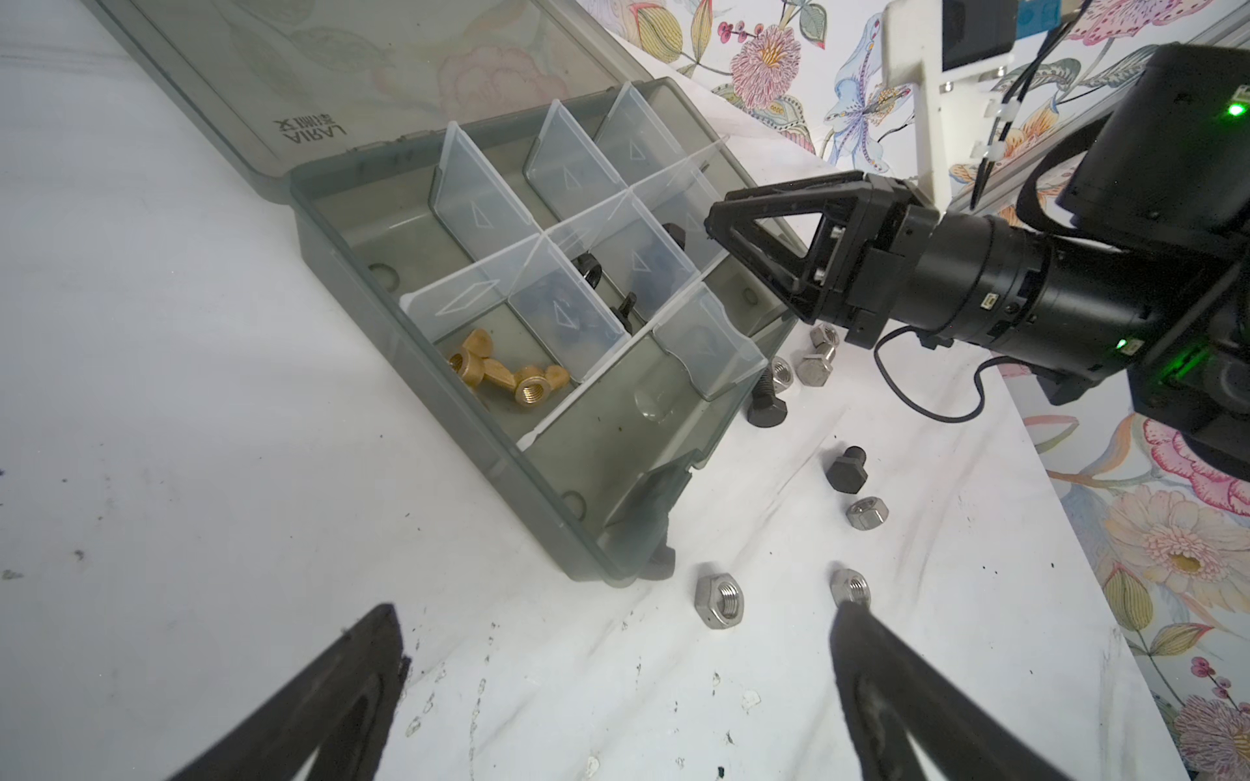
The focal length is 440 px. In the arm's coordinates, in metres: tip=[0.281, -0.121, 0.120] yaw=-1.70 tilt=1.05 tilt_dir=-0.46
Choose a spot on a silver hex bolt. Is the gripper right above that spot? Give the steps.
Silver hex bolt: pixel (816, 368)
Where the gripper would land: (478, 633)
Error right in the picture ~ 0.242 m
Error up in the picture ~ 0.175 m
Picture right, in the arm's axes = (cos(yaw), sin(yaw)) = (cos(-1.70), sin(-1.70)) = (-0.129, -0.992)
Picture up, in the arm's axes = (-sin(yaw), cos(yaw)) = (0.992, -0.129)
Move = error right * picture right + error up * picture up = 0.242 * (-0.129, -0.992) + 0.175 * (0.992, -0.129) = (0.142, -0.263) m
Target = tip + move = (0.281, -0.121) + (0.142, -0.263) = (0.423, -0.384) m
Length of the move = sqrt(0.142**2 + (-0.263)**2) = 0.299 m
Lined up (within 0.02 m)? 0.299 >= 0.02, so no
